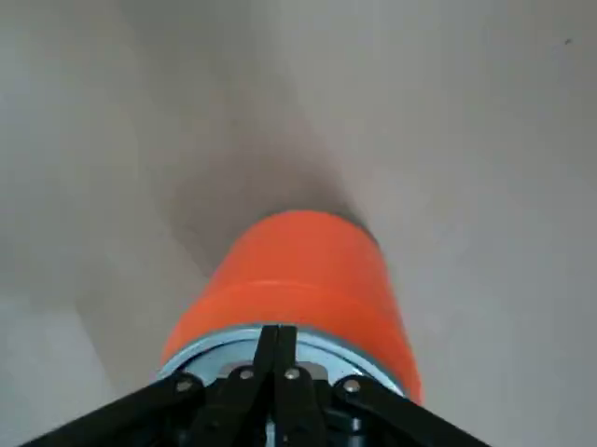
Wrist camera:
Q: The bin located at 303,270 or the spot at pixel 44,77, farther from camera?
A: spot at pixel 44,77
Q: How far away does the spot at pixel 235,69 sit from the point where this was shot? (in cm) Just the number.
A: 32.5
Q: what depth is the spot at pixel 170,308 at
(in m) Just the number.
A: 0.407
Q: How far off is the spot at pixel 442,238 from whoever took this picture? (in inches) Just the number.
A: 14.1
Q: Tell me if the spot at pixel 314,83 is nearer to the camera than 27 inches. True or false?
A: True
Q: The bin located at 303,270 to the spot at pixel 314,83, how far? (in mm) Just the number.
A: 190
